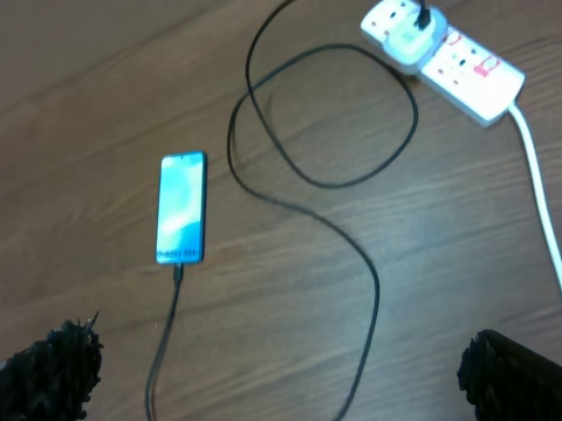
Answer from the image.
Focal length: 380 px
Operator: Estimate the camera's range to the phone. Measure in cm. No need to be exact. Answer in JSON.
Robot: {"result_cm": 54}
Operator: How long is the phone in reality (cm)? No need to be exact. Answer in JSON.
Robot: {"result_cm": 16}
